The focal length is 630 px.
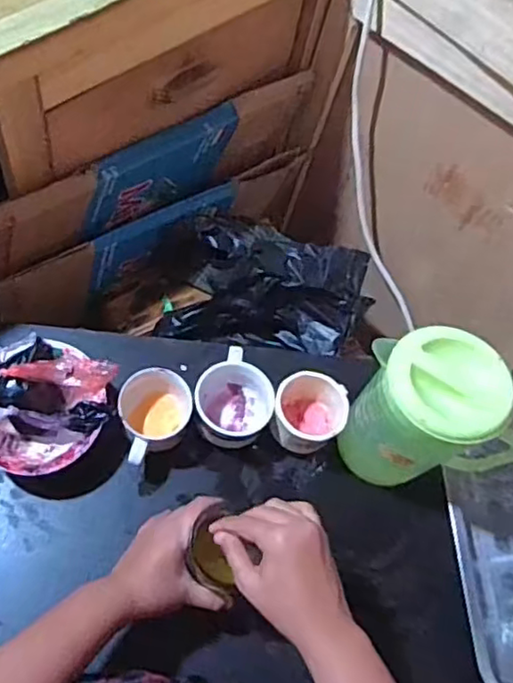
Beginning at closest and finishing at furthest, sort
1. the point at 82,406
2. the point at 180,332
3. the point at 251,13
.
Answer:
1. the point at 82,406
2. the point at 251,13
3. the point at 180,332

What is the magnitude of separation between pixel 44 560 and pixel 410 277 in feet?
2.294

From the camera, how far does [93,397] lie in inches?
26.74

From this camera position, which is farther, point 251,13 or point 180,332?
point 180,332

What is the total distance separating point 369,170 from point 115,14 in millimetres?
498

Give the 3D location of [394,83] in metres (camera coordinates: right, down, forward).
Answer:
(0.178, -0.353, 0.891)

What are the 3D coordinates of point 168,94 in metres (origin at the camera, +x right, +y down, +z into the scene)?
(-0.113, -0.311, 0.772)

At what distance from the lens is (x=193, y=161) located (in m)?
0.886

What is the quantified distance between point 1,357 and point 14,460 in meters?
0.116

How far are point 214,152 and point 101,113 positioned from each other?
8.84 inches

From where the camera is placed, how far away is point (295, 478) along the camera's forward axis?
0.751m

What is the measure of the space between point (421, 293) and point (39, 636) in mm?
775

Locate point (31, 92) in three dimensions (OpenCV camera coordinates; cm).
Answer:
(-23.5, -26.1, 61.6)

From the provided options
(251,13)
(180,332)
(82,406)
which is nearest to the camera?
(82,406)

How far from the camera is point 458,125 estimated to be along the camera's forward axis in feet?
2.869

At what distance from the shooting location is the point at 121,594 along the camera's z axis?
540 millimetres

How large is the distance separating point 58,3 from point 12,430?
1.506 ft

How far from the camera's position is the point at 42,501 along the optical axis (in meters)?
0.683

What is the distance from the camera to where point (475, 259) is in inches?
37.74

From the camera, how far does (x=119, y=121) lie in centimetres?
75.1

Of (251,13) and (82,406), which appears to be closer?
(82,406)

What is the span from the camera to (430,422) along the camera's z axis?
1.898 feet
